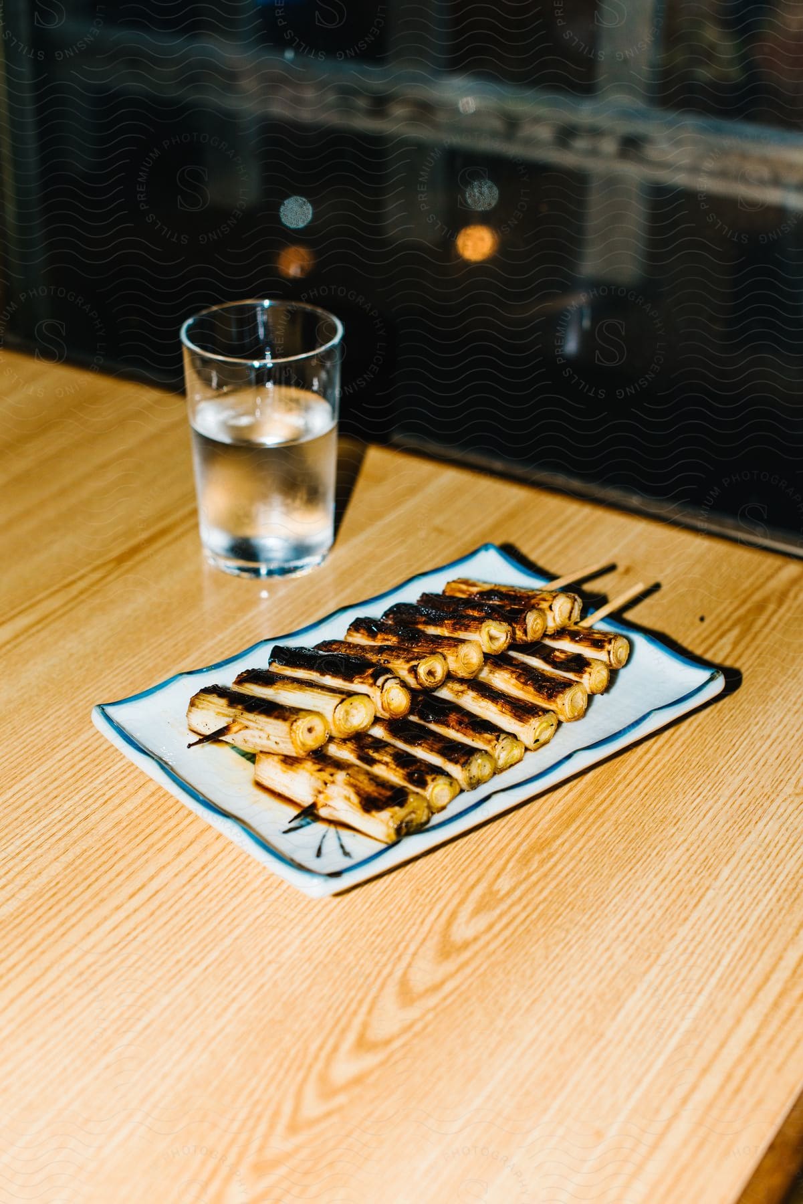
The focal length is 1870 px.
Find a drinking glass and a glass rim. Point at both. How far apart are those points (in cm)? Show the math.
Drinking glass: at (263, 433), depth ≈ 76.8 cm
Glass rim: at (266, 306), depth ≈ 79.7 cm
Offset across the image ≈ 5.6 cm
Depth offset = 79.7 - 76.8 = 2.9 cm
Straight-line distance = √(offset across the image² + depth offset²) = √(5.6² + 2.9²) = 6.3 cm
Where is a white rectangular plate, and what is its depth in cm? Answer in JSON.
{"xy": [353, 851], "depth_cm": 60.4}
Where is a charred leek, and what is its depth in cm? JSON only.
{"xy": [344, 794], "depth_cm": 61.1}
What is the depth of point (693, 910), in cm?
61.0
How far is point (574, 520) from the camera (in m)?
0.832
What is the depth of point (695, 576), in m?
0.791
